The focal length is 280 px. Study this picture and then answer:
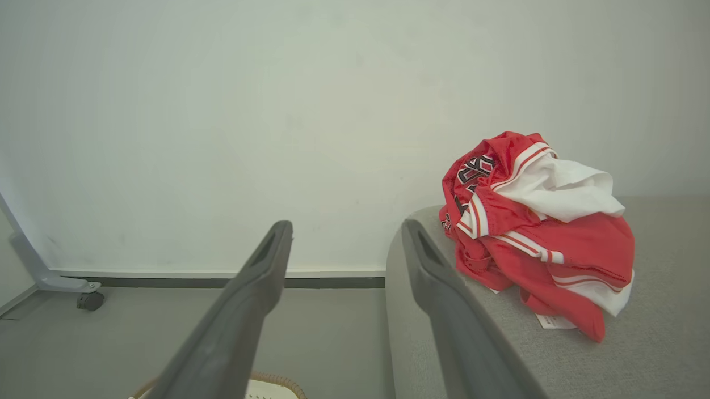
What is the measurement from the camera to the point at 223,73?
599 millimetres

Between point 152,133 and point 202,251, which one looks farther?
point 202,251

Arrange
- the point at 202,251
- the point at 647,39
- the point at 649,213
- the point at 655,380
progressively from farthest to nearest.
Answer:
the point at 202,251, the point at 647,39, the point at 649,213, the point at 655,380

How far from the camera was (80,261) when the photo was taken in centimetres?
82.8

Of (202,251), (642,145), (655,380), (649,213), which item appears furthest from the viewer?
(202,251)

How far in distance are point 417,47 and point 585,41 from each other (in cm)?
31.4

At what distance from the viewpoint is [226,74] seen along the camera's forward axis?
1.971 feet

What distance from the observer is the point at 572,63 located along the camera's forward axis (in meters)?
0.540

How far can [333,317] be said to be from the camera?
2.306 ft

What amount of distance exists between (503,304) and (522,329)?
0.111ft

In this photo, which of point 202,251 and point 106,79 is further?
point 202,251

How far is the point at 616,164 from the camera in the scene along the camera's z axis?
60.6 cm

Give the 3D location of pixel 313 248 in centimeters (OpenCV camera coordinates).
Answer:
(-11.2, 13.2, 75.0)

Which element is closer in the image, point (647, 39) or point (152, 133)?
point (647, 39)

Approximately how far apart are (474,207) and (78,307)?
1.050 metres

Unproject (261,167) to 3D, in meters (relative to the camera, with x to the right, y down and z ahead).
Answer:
(-0.220, -0.077, 0.673)

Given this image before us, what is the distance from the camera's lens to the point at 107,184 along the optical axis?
0.722 m

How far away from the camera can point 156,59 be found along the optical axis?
59.8cm

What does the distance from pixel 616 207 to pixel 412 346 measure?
25.4cm

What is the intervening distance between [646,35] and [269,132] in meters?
0.768

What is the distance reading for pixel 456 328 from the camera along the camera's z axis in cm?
6.7

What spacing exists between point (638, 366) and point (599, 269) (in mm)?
83

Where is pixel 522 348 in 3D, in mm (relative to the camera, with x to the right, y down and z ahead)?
(155, 137, 243)
